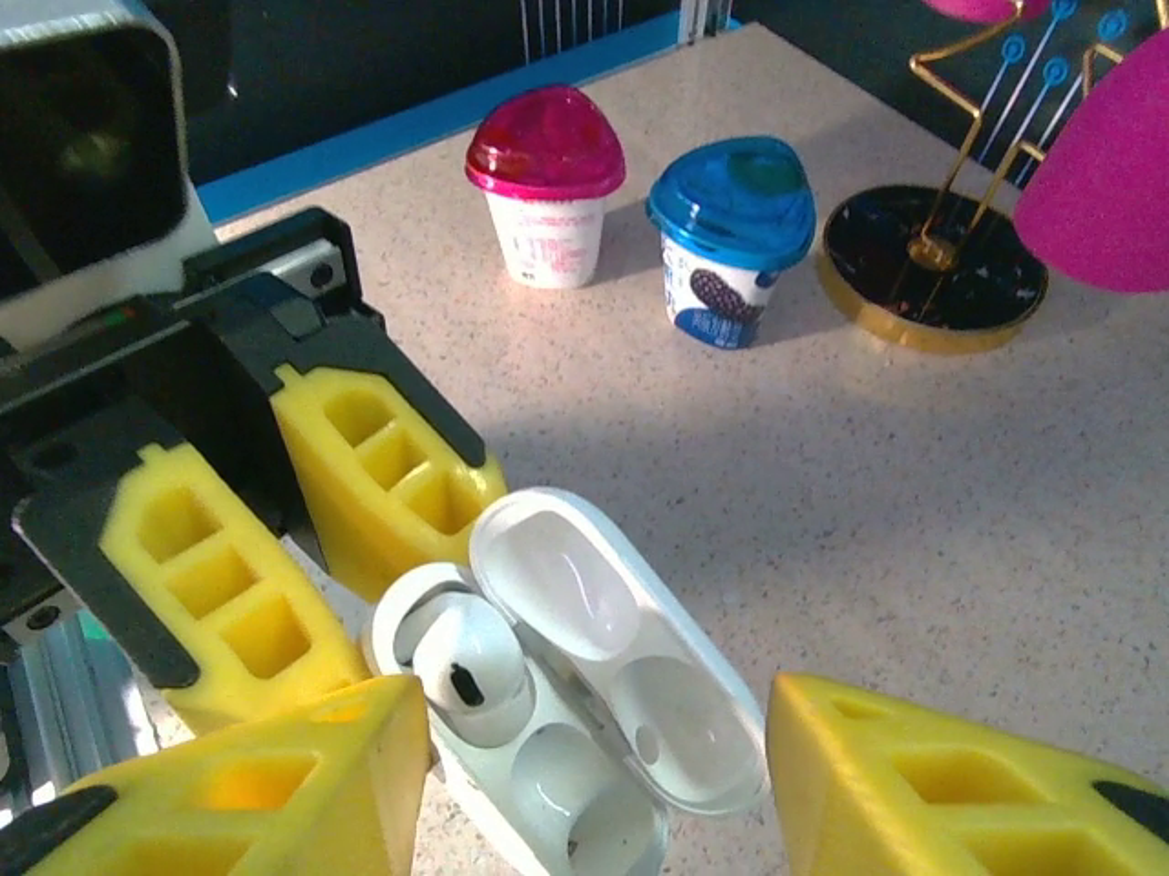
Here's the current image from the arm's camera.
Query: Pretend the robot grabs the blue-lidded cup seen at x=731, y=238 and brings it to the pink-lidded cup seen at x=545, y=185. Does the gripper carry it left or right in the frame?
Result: left
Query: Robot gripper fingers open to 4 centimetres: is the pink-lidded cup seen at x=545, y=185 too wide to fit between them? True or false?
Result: true
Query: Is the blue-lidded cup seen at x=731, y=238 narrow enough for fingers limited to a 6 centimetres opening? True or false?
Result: false
